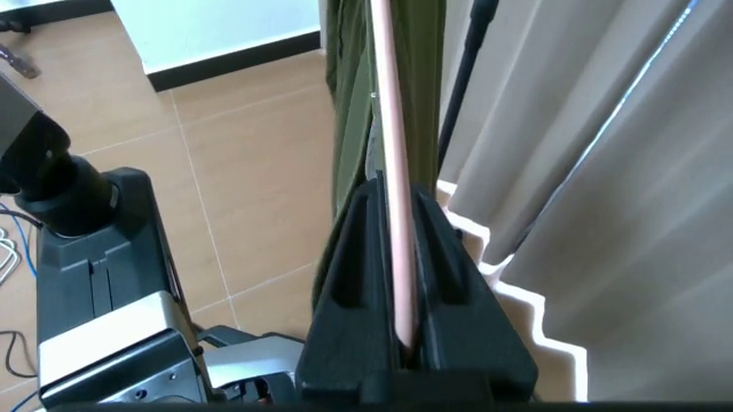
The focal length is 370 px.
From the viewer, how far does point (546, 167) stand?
0.809 m

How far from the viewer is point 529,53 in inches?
27.08

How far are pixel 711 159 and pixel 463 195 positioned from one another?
0.663m

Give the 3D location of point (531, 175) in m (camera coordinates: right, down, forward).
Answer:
(0.384, -0.075, 0.860)

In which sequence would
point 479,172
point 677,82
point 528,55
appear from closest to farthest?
point 677,82
point 528,55
point 479,172

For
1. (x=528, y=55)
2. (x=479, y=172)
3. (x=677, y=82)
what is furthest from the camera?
(x=479, y=172)

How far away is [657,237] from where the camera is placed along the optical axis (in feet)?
2.083

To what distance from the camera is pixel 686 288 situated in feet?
2.089

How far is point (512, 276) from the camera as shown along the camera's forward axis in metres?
1.124

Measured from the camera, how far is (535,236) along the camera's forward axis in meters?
0.971

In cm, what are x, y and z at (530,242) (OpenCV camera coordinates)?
(44.2, 9.1, 99.6)

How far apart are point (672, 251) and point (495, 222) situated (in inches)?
19.02

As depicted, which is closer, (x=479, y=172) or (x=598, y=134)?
(x=598, y=134)

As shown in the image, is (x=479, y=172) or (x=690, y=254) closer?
(x=690, y=254)

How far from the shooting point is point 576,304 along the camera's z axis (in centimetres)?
95.0

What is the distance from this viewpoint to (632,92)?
0.566 m

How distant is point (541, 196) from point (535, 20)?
0.398 metres

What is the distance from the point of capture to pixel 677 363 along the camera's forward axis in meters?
0.731

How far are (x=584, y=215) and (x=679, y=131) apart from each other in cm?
27.7

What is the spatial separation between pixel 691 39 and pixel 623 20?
3.45 inches

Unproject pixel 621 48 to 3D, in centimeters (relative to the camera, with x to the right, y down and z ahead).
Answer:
(37.7, -23.7, 54.3)

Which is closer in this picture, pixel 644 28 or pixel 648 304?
pixel 644 28

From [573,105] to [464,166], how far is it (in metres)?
0.405
